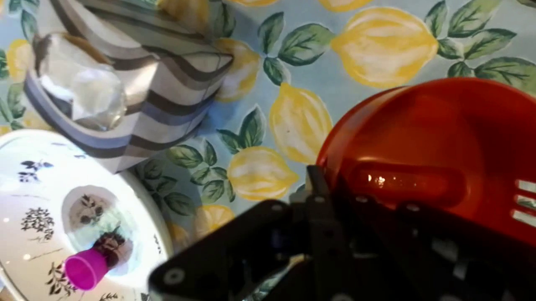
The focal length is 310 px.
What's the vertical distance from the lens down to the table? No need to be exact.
319 millimetres
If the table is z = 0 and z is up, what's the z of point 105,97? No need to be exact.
131 millimetres
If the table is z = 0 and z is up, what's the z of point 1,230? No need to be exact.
41 millimetres
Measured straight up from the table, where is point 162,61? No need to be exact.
123 millimetres
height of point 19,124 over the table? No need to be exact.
0 millimetres
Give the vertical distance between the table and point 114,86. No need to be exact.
131 millimetres
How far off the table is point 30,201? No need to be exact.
20 millimetres
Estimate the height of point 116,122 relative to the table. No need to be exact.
130 millimetres
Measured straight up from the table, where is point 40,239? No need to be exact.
16 millimetres
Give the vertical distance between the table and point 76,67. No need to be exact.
133 millimetres
